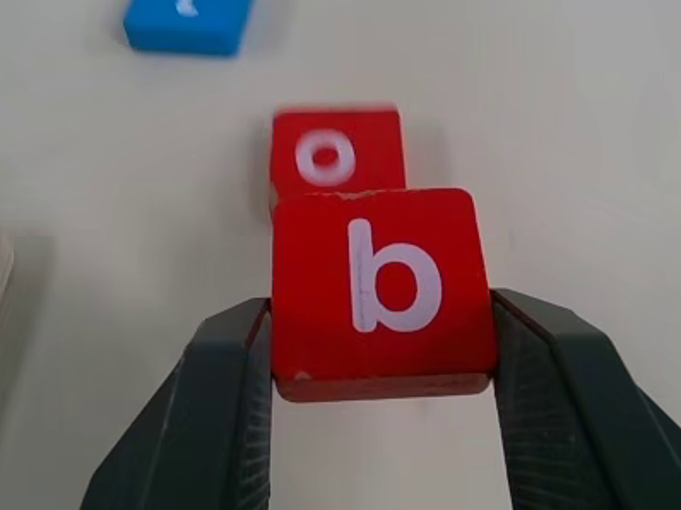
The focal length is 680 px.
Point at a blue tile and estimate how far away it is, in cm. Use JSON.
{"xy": [190, 5], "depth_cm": 18.9}
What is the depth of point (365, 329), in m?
0.097
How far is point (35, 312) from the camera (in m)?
0.148
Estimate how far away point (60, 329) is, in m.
0.146
